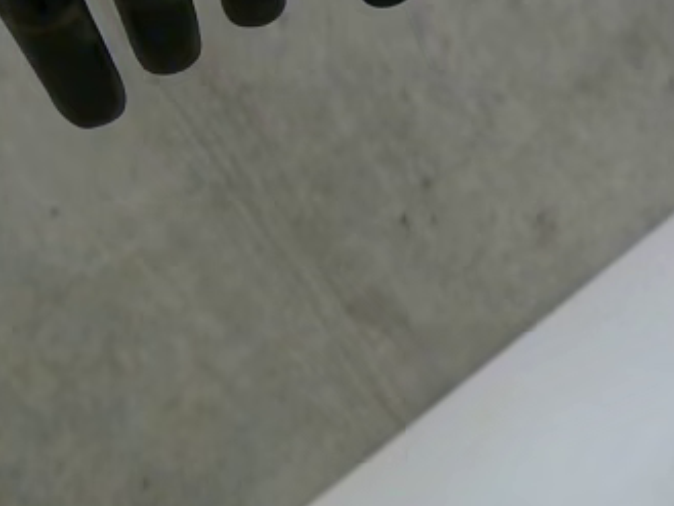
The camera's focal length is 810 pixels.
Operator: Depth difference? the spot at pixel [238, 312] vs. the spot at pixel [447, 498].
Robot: 6.4 inches
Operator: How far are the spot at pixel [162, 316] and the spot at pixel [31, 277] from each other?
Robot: 4.0 inches
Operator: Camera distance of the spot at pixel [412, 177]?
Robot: 28.3 inches
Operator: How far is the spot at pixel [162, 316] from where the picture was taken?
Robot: 26.2 inches
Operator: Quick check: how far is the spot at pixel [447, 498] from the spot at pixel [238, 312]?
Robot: 9.8 inches
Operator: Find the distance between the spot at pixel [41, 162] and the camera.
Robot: 25.6 inches
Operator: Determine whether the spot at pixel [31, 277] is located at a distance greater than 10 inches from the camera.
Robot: yes
